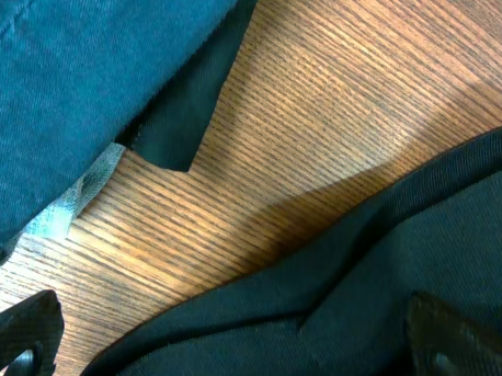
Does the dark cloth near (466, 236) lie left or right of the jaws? Right.
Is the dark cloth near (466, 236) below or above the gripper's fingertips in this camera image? Above.
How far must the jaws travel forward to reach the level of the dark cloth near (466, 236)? 1.5 in.
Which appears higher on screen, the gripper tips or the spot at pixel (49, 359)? The gripper tips.
